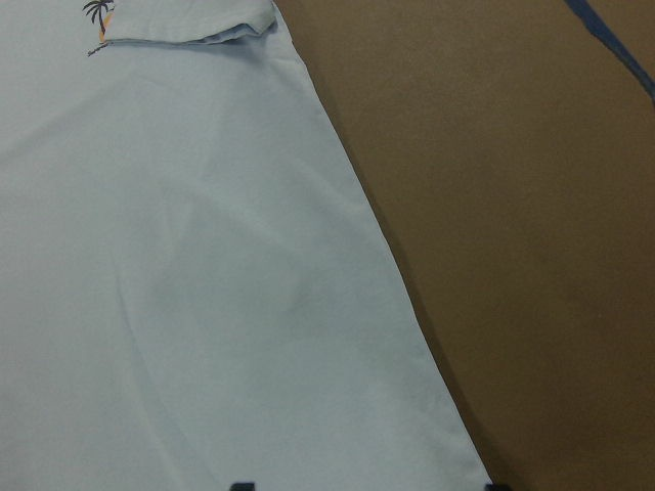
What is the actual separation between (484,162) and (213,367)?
217mm

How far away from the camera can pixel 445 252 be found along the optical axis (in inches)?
11.15

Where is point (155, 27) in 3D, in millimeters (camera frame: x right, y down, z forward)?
(-150, -187, 407)

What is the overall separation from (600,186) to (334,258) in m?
0.16

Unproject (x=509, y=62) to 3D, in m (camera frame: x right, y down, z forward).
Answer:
(0.114, -0.115, 0.300)

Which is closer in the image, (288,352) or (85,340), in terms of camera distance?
(288,352)

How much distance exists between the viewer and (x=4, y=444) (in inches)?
13.81

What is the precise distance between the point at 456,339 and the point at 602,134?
14.4 cm

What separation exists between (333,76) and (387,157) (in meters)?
0.08

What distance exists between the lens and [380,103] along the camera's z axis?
0.32 m

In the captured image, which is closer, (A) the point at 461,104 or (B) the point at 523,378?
(B) the point at 523,378

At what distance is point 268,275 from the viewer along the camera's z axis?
12.42 inches

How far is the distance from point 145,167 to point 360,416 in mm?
250

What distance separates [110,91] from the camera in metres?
0.41

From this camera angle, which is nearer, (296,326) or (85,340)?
(296,326)

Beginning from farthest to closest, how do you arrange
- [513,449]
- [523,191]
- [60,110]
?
[60,110] → [523,191] → [513,449]

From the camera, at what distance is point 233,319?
0.32 meters

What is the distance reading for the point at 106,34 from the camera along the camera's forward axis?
0.42 metres

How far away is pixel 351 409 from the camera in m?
0.28

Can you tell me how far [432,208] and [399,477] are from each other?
0.16 meters

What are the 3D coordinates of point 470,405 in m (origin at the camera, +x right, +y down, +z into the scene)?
(0.077, 0.088, 0.258)

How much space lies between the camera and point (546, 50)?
0.966ft

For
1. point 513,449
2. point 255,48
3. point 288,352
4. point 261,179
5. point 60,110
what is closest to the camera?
point 513,449
